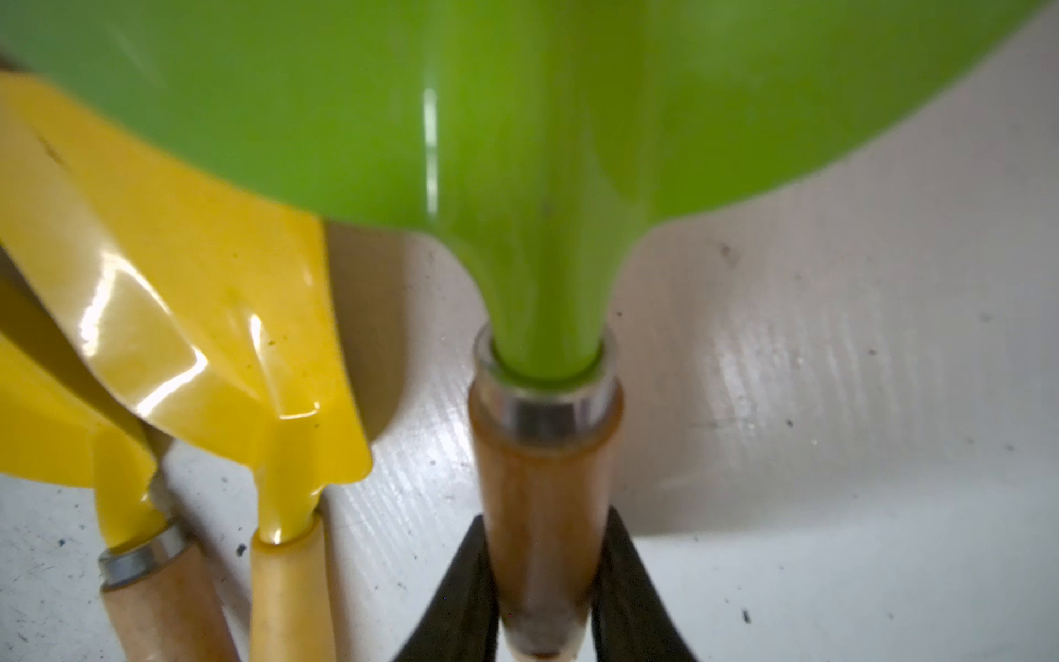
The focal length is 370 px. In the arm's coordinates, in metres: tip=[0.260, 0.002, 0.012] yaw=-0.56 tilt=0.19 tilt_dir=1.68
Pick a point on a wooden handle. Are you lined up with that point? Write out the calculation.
Wooden handle: pixel (167, 619)
Spot straight below the gripper: (540, 534)
Offset right in the picture ≈ -0.115 m
Offset up in the picture ≈ -0.040 m
Picture right, in the arm's axes = (cos(yaw), sin(yaw)) = (cos(-0.56), sin(-0.56)) = (0.847, -0.531)
Picture up, in the arm's axes = (-sin(yaw), cos(yaw)) = (0.531, 0.847)
Move = offset right × picture right + offset up × picture up = -0.115 × (0.847, -0.531) + (-0.040) × (0.531, 0.847) = (-0.119, 0.027) m
Target = tip + move = (0.260, 0.002) + (-0.119, 0.027) = (0.141, 0.029) m
Distance to move = √((-0.119)² + 0.027²) = 0.122 m
Lined up (within 0.02 m)? 0.122 ≥ 0.02, so no
